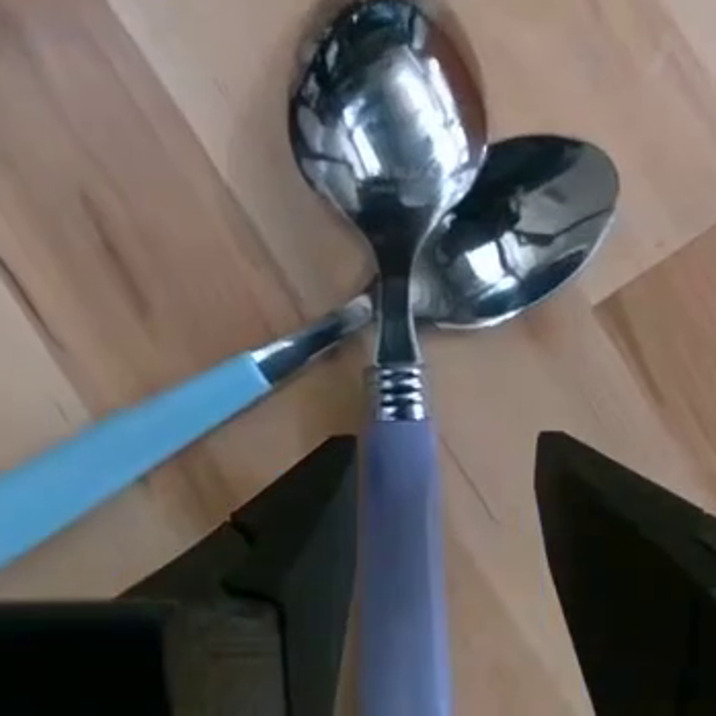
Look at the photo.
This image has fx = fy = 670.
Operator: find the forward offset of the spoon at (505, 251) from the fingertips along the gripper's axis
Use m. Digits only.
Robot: 0.018
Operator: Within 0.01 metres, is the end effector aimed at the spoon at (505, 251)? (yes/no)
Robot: no
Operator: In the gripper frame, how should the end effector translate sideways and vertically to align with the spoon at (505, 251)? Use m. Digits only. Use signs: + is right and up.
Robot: [0.010, 0.031]
